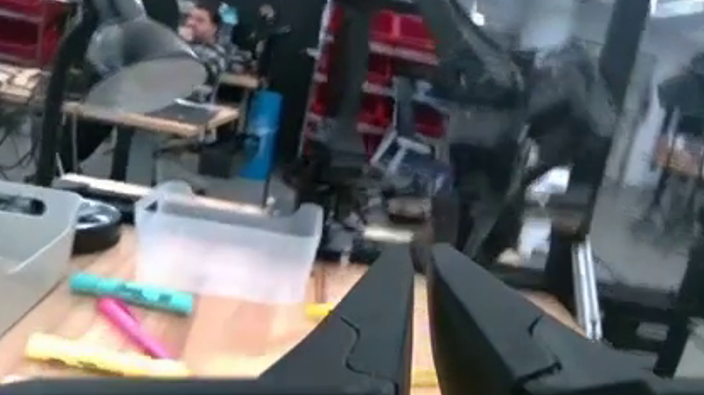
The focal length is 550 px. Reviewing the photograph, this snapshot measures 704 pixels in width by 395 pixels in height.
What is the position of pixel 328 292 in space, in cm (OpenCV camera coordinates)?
(-2.7, 11.2, 65.6)

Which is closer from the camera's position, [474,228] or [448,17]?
[474,228]

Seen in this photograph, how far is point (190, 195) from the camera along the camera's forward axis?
0.679 meters

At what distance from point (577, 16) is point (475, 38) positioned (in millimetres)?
4303

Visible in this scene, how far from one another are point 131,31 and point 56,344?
1.028ft

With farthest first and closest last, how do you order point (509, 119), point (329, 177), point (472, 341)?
1. point (329, 177)
2. point (509, 119)
3. point (472, 341)

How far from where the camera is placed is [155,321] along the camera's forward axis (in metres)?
0.519

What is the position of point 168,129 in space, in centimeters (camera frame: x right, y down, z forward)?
(-63.2, -23.6, 191.7)

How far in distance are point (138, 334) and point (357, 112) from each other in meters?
0.400

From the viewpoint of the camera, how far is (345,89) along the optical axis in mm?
711

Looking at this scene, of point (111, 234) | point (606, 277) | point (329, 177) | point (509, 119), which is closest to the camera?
point (509, 119)

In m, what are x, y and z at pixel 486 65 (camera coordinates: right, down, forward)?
(0.130, -0.129, 0.525)

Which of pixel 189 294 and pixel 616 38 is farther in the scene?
pixel 616 38

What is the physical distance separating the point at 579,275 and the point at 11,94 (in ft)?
6.156

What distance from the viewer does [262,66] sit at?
13.109 feet

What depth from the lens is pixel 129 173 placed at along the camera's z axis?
2.301 meters

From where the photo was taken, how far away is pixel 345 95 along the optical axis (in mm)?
714

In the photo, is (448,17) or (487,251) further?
(448,17)

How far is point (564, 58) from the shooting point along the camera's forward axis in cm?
49.3

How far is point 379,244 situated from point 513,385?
2.371 feet

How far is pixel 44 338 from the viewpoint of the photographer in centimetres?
43.3

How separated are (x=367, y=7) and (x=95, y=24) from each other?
1.039 ft

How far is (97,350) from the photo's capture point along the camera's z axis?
0.435m
